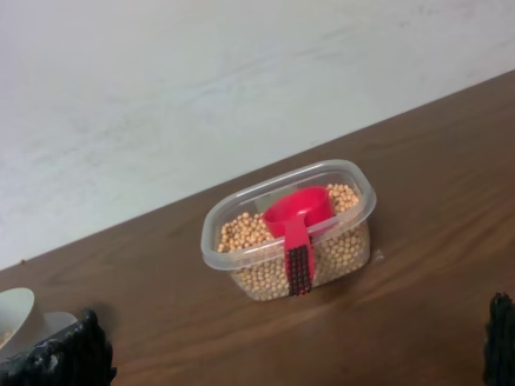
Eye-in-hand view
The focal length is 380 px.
What left-right shift would put the TCP in line with the red scoop @ (303, 210)?
=> 0.5 inches to the right.
What is the forward (approach-axis) distance from the jaw tips to the red scoop @ (303, 210)?
=> 9.6 inches.
